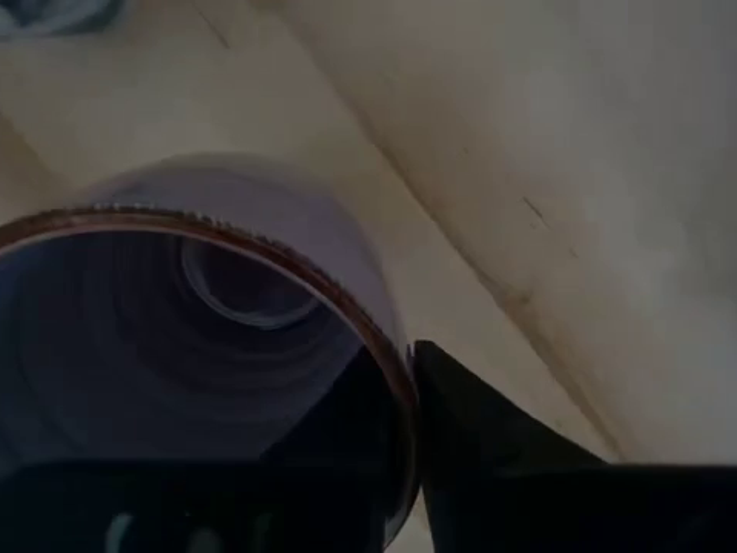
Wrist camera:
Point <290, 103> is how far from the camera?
Somewhere near 7.1 inches.
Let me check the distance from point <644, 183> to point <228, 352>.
5.9 inches
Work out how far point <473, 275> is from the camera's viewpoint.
The camera is 7.5 inches from point <473, 275>.
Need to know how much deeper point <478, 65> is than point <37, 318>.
Point <478, 65> sits 2.3 inches further back.
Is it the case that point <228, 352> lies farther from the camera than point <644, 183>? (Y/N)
N
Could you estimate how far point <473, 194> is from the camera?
Maybe 7.1 inches.
